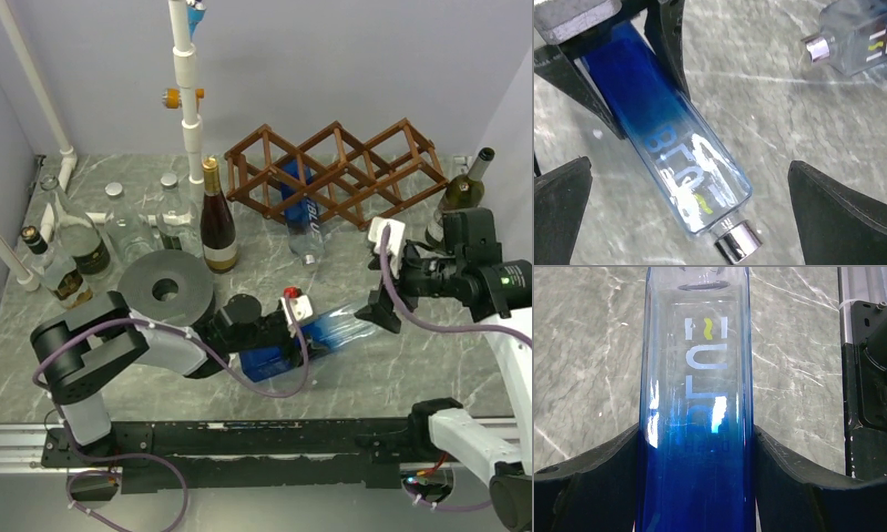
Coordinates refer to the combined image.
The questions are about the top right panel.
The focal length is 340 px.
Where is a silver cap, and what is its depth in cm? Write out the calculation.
Pixel: (737, 244)
Edges: (722, 254), (753, 232)
Apparent span = √((753 − 722)² + (254 − 232)²) = 38 px
Real span ≈ 2.7 cm
Distance from the camera = focal length × real span ÷ apparent span = 340 × 2.7 ÷ 38 = 24.2 cm
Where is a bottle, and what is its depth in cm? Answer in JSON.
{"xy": [675, 142], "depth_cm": 26.2}
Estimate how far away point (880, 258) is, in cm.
7.2
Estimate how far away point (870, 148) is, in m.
0.42
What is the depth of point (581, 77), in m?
0.23
